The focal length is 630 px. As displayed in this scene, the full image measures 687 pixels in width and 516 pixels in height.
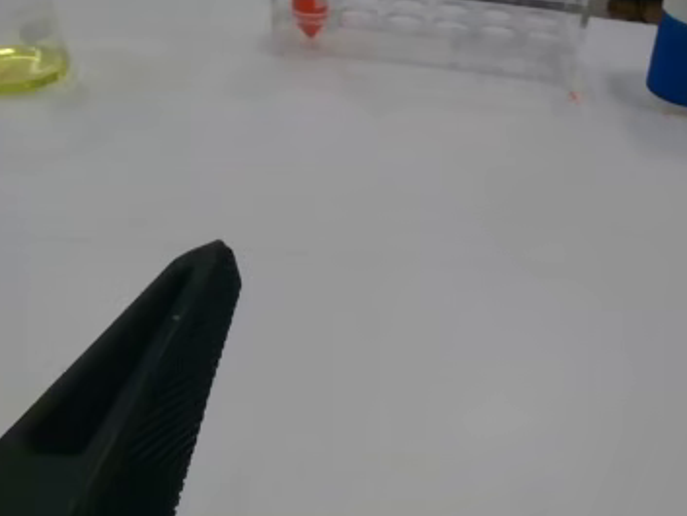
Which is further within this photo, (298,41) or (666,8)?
(298,41)

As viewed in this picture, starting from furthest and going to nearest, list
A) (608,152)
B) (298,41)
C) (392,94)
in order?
(298,41) → (392,94) → (608,152)

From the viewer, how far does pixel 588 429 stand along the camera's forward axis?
0.854 feet

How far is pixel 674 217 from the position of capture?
372mm

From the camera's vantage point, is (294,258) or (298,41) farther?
(298,41)

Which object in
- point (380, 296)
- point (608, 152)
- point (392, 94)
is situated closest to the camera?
point (380, 296)

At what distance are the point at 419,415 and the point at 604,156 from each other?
0.838ft

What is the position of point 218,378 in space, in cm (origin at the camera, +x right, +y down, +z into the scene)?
(-5.3, 5.3, 28.3)

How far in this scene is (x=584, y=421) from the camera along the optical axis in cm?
26.4

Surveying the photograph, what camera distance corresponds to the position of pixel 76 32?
540mm

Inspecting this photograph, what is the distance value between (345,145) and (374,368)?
187 mm

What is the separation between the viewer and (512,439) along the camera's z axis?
258mm

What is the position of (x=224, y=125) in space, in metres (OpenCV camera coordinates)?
(-0.076, -0.087, 0.441)

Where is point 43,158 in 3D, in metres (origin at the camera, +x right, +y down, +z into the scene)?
(-0.175, -0.058, 0.406)

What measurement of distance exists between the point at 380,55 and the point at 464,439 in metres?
0.358

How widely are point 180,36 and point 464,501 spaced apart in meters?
0.444

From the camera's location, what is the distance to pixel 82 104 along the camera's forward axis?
1.500 feet

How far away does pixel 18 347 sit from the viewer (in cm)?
29.7

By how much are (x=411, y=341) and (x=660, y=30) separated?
0.339m

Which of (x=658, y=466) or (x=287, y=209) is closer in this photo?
(x=658, y=466)

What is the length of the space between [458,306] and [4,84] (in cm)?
33.8

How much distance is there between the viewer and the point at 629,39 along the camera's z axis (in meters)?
0.569

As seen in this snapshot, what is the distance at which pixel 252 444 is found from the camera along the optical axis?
258 millimetres
